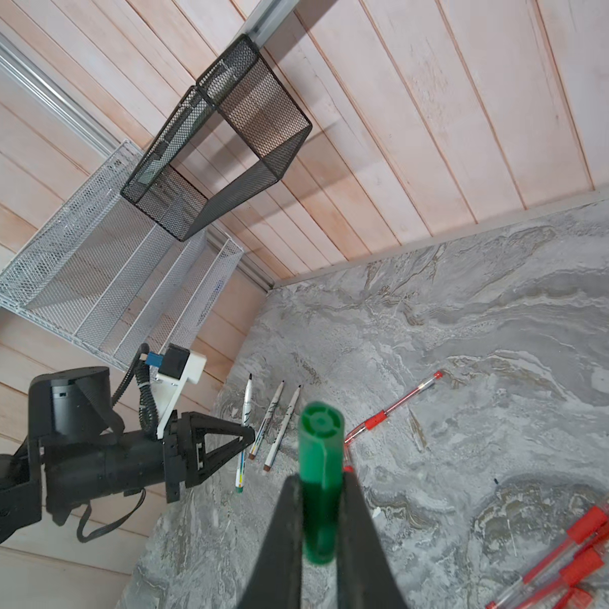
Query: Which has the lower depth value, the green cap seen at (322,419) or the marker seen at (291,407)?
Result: the green cap
